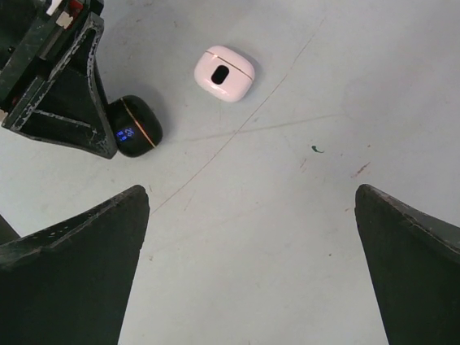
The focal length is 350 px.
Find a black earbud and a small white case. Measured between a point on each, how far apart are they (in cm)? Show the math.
Black earbud: pixel (135, 123), depth: about 30.0 cm
Small white case: pixel (223, 72), depth: about 32.0 cm
Offset across the image: about 8.8 cm
Depth offset = 32.0 - 30.0 = 2.0 cm
Distance = sqrt(offset across the image^2 + depth offset^2) = sqrt(8.8^2 + 2.0^2) = 9.0 cm
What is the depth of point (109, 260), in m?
0.109
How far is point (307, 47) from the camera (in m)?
0.350
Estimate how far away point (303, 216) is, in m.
0.325
